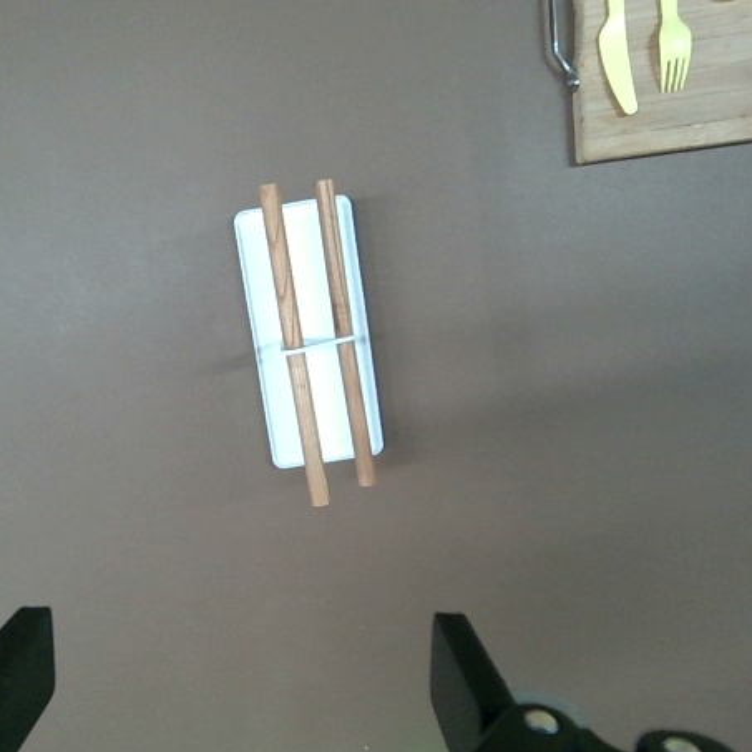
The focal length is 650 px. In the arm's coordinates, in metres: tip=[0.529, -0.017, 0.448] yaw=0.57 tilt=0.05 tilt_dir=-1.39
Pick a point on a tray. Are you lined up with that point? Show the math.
Tray: at (314, 283)
Where the gripper would land: (282, 411)
Gap right in the picture ≈ 0.031 m
Gap up in the picture ≈ 0.115 m
Picture right, in the arm's axes = (cos(yaw), sin(yaw)) = (cos(0.57), sin(0.57)) = (0.842, 0.540)
Picture up, in the arm's axes = (-sin(yaw), cos(yaw)) = (-0.540, 0.842)
Move = gap right · picture right + gap up · picture up = 0.031 · (0.842, 0.540) + 0.115 · (-0.540, 0.842) = (-0.036, 0.114) m
Target = tip + move = (0.529, -0.017) + (-0.036, 0.114) = (0.493, 0.097) m
Distance to move = √((-0.036)² + 0.114²) = 0.120 m
Lined up (within 0.02 m)? 0.120 ≥ 0.02, so no
